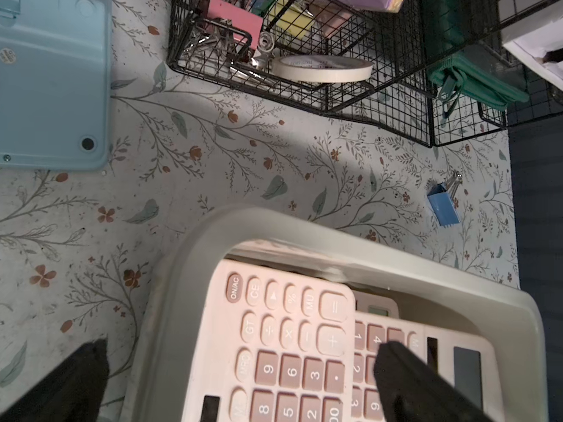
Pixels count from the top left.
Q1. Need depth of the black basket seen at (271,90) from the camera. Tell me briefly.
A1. 0.291 m from the camera.

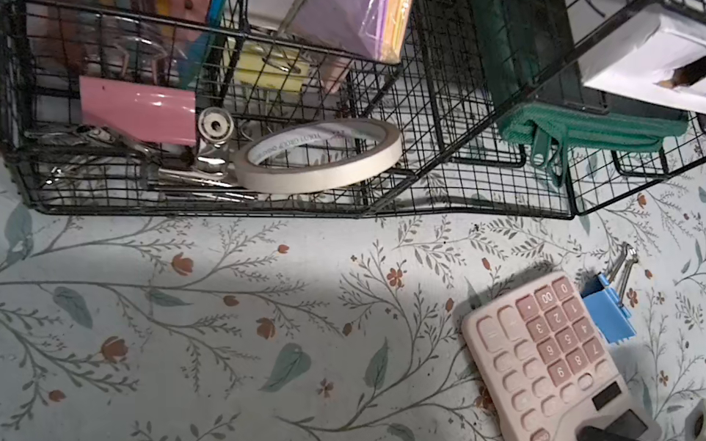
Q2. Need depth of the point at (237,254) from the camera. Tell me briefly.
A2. 0.292 m from the camera.

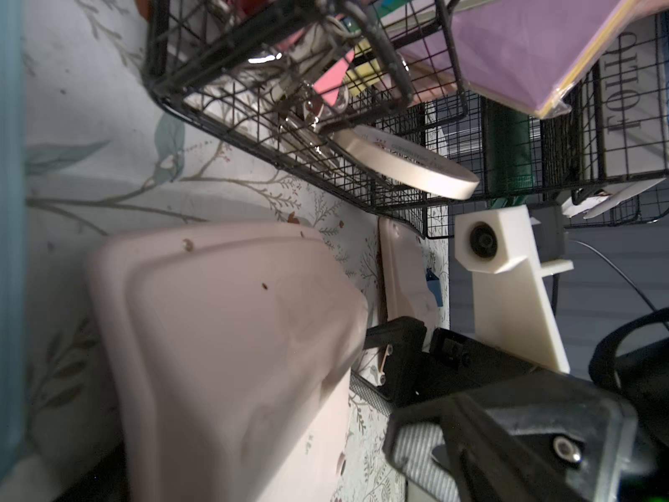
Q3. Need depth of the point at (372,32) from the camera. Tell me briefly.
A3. 0.062 m from the camera.

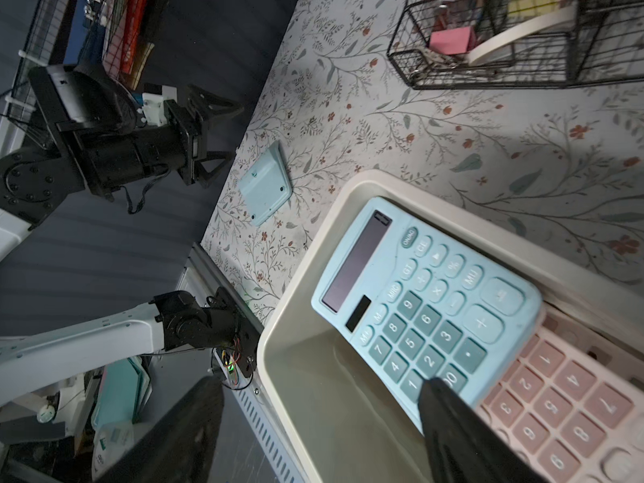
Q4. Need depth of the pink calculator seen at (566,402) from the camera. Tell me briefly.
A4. 0.169 m from the camera.

